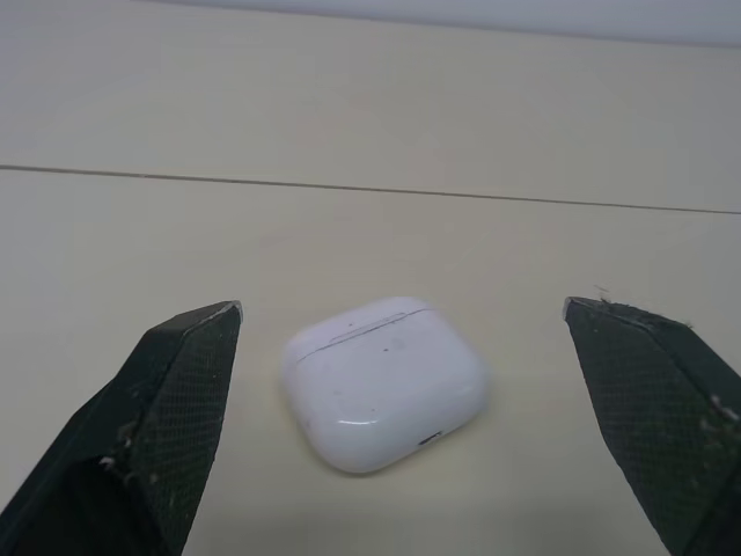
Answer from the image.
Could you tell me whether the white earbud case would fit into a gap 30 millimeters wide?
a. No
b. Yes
a.
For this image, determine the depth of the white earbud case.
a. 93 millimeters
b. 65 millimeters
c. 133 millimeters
c.
